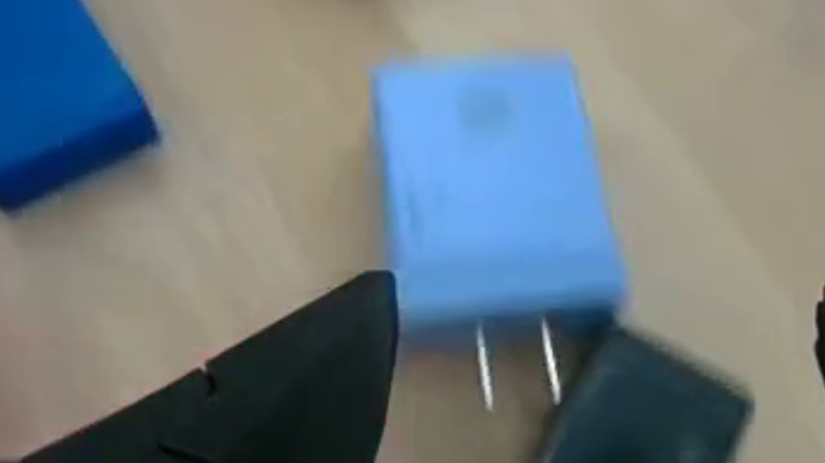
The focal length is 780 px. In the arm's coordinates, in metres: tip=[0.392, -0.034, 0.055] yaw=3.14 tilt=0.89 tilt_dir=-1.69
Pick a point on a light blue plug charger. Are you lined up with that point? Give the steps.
Light blue plug charger: at (495, 189)
Where the gripper would land if lowered straight down: (538, 398)
Gap right in the image ≈ -0.013 m
Gap up in the image ≈ 0.032 m
Image right, in the arm's axes = (cos(yaw), sin(yaw)) = (cos(3.14), sin(3.14)) = (-1.000, 0.002)
Image up, in the arm's axes = (-sin(yaw), cos(yaw)) = (-0.002, -1.000)
Move = gap right * image right + gap up * image up = -0.013 * (-1.000, 0.002) + 0.032 * (-0.002, -1.000) = (0.013, -0.032) m
Target = tip + move = (0.392, -0.034) + (0.013, -0.032) = (0.405, -0.066) m
Length of the move = sqrt(0.013^2 + (-0.032)^2) = 0.035 m
Lined up (within 0.02 m)? 0.035 >= 0.02, so no
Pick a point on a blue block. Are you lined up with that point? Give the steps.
Blue block: at (6, 56)
Where the gripper would land if lowered straight down: (538, 398)
Gap right in the image ≈ -0.111 m
Gap up in the image ≈ 0.057 m
Image right, in the arm's axes = (cos(yaw), sin(yaw)) = (cos(3.14), sin(3.14)) = (-1.000, 0.002)
Image up, in the arm's axes = (-sin(yaw), cos(yaw)) = (-0.002, -1.000)
Move = gap right * image right + gap up * image up = -0.111 * (-1.000, 0.002) + 0.057 * (-0.002, -1.000) = (0.111, -0.057) m
Target = tip + move = (0.392, -0.034) + (0.111, -0.057) = (0.503, -0.091) m
Length of the move = sqrt(0.111^2 + (-0.057)^2) = 0.125 m
Lined up (within 0.02 m)? 0.125 >= 0.02, so no
